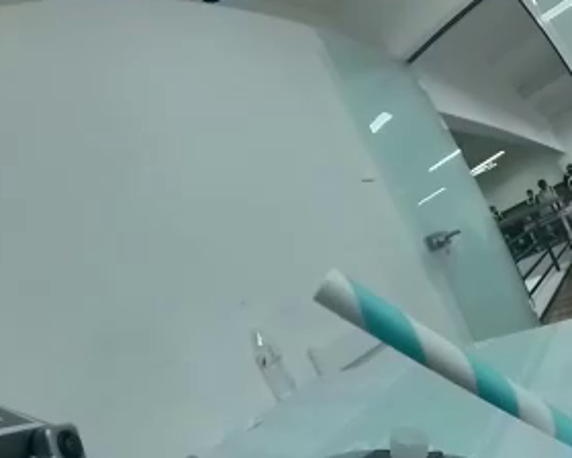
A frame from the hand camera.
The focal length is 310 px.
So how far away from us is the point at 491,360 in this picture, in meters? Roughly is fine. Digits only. 0.3
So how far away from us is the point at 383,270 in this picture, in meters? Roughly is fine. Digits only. 1.2
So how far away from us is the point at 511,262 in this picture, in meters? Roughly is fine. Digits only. 1.6
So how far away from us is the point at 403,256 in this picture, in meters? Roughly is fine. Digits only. 1.3
